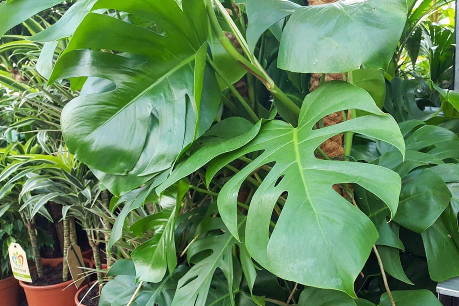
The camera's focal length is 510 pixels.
How far away does the plant stem @ 107,226 sit from the point where this was shot? Report lengths in feet.

5.0ft

the large green monstera leaf @ 312,198, width
Report lengths in feet.

1.2ft

What is the depth value of the plant label tag @ 75,265? Report lengths in feet.

5.1ft

Along whichever side is longest, how long is the plant label tag @ 75,265? Report lengths in feet.

0.4ft

